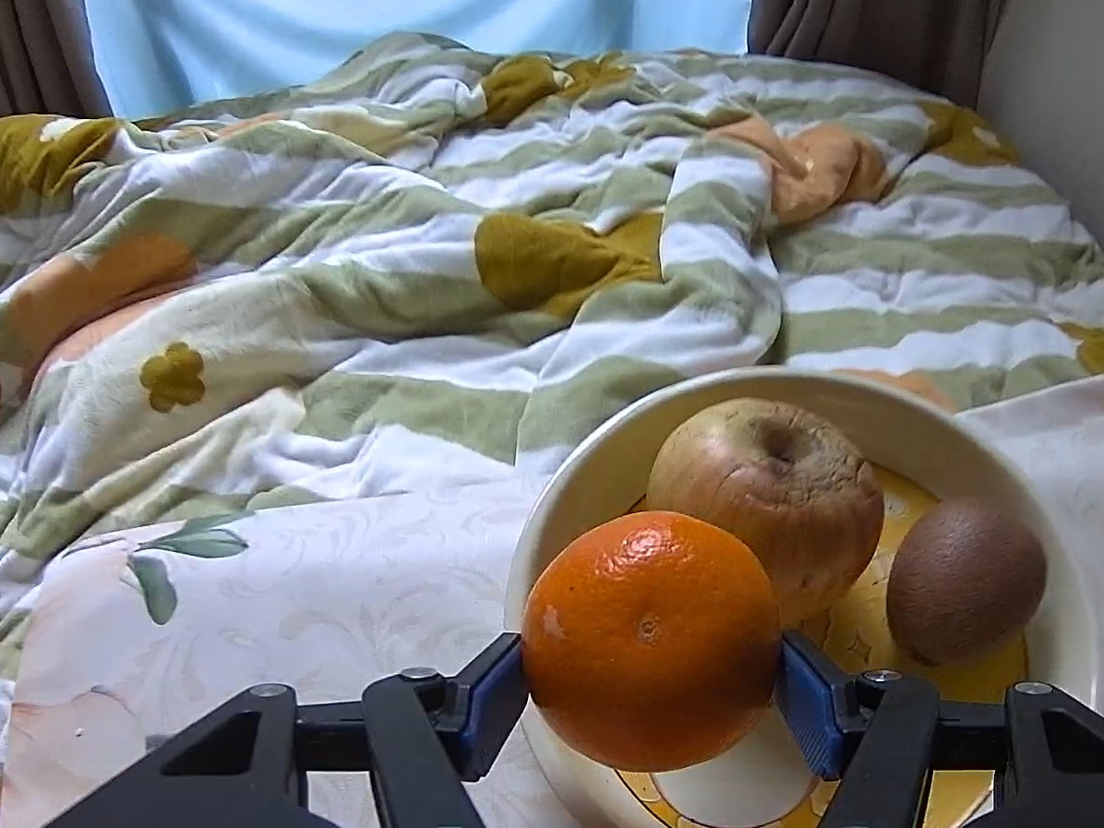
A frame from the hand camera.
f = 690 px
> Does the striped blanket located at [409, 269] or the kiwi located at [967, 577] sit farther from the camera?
Farther: the striped blanket
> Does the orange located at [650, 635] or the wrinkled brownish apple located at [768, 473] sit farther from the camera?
Farther: the wrinkled brownish apple
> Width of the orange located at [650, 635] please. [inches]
It measures about 1.9 in.
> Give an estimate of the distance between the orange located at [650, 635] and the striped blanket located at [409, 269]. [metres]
It comes to 0.531 m.
